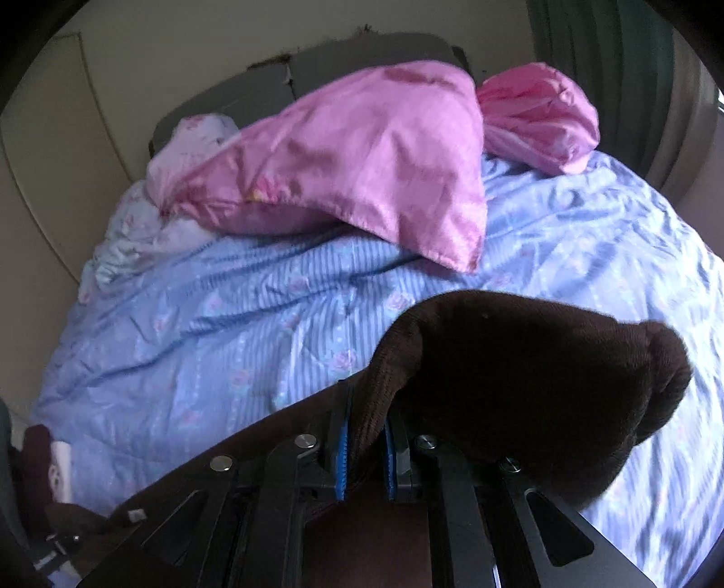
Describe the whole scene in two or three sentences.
A dark gripper reaches over a bed covered with a light blue, striped and floral sheet. A dark brown piece of clothing or fabric lies bunched up near the jaws, and crumpled pink fabric rests toward the far end. A grey backrest or headboard and a curtain are visible in the background.
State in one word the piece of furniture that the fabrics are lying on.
Bed
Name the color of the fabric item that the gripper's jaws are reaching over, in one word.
Brown
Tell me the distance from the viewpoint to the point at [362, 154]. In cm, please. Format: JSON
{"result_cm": 26.6}
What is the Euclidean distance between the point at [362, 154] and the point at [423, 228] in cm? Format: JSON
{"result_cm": 10.5}
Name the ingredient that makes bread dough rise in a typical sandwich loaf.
Yeast
